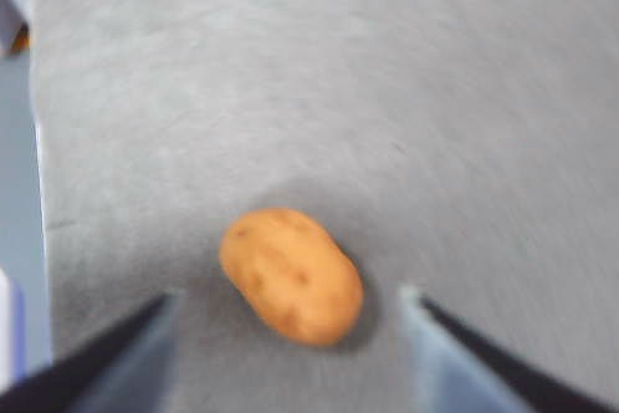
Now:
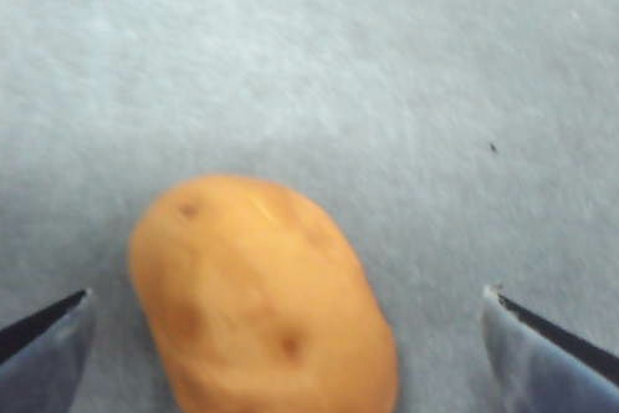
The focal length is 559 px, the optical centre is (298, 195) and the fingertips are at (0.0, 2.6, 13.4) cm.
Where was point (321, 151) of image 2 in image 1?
[301, 181]
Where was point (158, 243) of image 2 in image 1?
[231, 253]
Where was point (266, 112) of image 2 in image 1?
[266, 170]
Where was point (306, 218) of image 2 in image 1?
[294, 220]
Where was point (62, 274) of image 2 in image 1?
[190, 285]
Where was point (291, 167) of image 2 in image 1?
[287, 195]
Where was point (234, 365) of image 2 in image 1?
[280, 296]
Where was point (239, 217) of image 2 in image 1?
[263, 229]
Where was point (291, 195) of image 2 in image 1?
[285, 211]
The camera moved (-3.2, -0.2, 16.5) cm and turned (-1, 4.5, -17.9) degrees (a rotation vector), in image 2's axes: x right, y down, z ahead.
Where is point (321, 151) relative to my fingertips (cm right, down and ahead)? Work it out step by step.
Match in image 1: (301, 181)
Lens distortion: small
Corrected for the turn = (301, 181) rotated by (1, -4.5, 17.9) degrees = (263, 166)
Shift in x = 263 − 321 = -58 px
Pixels from centre = 263 − 298 = -35 px
Depth = (focal length × move right − pixels from centre × move ahead) ÷ shift = (559 × (-3.2) − (-35) × 16.5) ÷ (-58) = (-1788.8 − (-577.5)) ÷ (-58) = -1211.3 ÷ (-58) = 20.9 cm
Right of the camera = (x − centre x) × depth ÷ focal length = (321 − 298) × 20.9 ÷ 559 = 0.9 cm
Down from the camera = (y − centre y) × depth ÷ focal length = (151 − 195) × 20.9 ÷ 559 = -1.6 cm
Offset = (right, down, depth) − fingertips = (0.9, -1.6, 20.9) − (0.0, 2.6, 13.4) = (0.9, -4.2, 7.5) cm
Between the fingers? no
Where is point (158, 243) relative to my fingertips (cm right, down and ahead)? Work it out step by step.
Match in image 1: (231, 253)
Lens distortion: small, but the parallax is too slight for a reliable depth
Depth by eye ≈ 14.8 cm
Right of the camera = (x − centre x) × depth ÷ focal length = (158 − 298) × 14.8 ÷ 559 = -3.7 cm
Down from the camera = (y − centre y) × depth ÷ focal length = (243 − 195) × 14.8 ÷ 559 = 1.3 cm
Offset = (right, down, depth) − fingertips = (-3.7, 1.3, 14.8) − (0.0, 2.6, 13.4) = (-3.7, -1.3, 1.4) cm
Between the fingers? no
